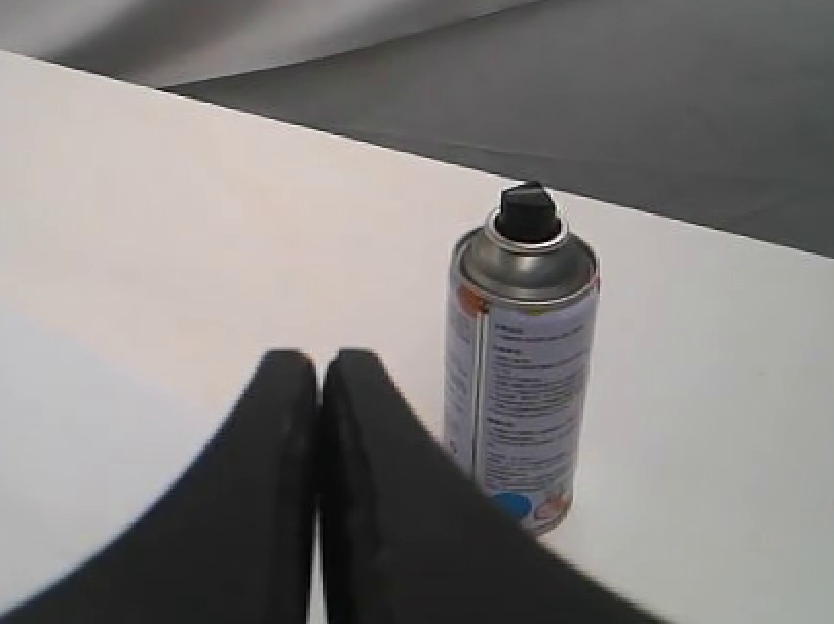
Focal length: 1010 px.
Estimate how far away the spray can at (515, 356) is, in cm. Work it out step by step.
Physical size ≈ 5.9 cm
Opposite edges: (447, 352), (589, 361)
Apparent size = √((589 - 447)² + (361 - 352)²) = 142 px
Distance from the camera = focal length × physical size / apparent size = 1010 × 5.9 / 142 = 42.0 cm
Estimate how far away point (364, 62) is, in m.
1.134
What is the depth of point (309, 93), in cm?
118.7
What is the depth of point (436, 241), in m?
0.687
